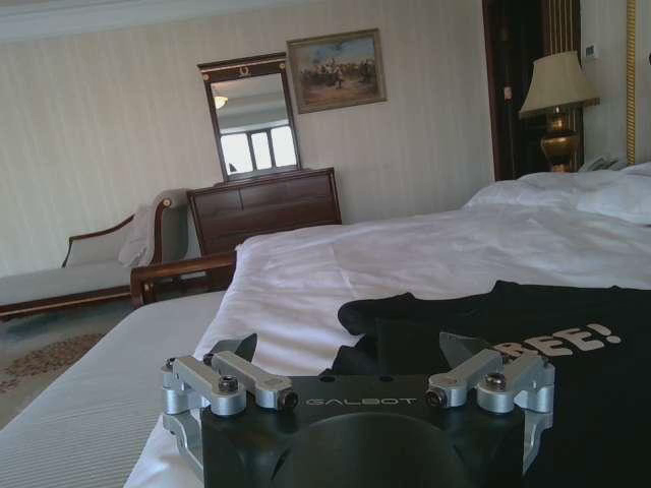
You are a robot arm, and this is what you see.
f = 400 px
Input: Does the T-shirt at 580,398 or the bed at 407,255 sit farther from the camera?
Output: bed
